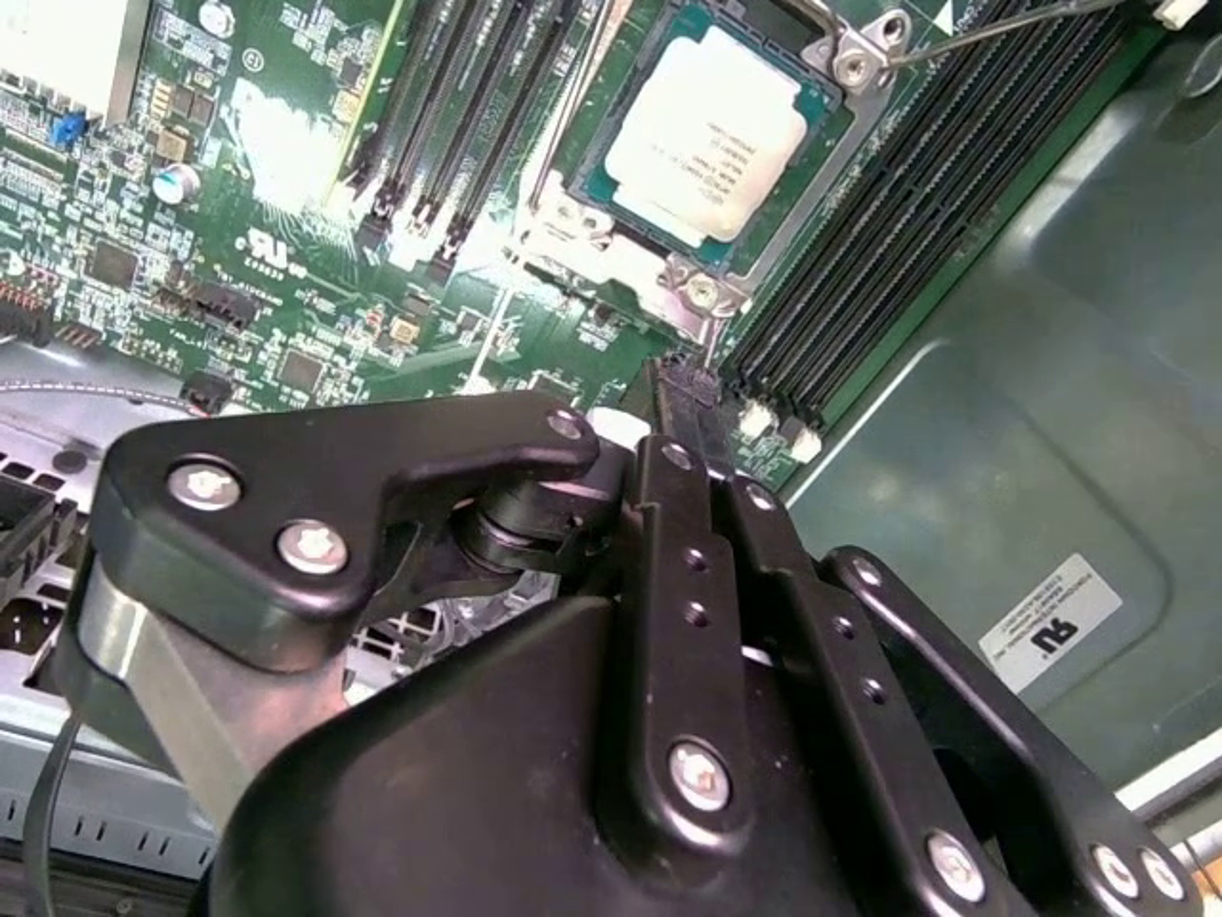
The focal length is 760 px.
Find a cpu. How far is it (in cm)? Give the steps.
Position in the image: (711, 134)
Opposite edges: (638, 94), (776, 180)
Apparent span = sqrt((776 - 638)**2 + (180 - 94)**2) = 163 px
Real span ~ 4.3 cm
Distance from the camera = focal length * real span / apparent span = 760 * 4.3 / 163 = 20.0 cm
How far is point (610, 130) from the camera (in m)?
0.200
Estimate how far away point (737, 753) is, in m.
0.068
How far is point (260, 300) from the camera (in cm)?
22.7
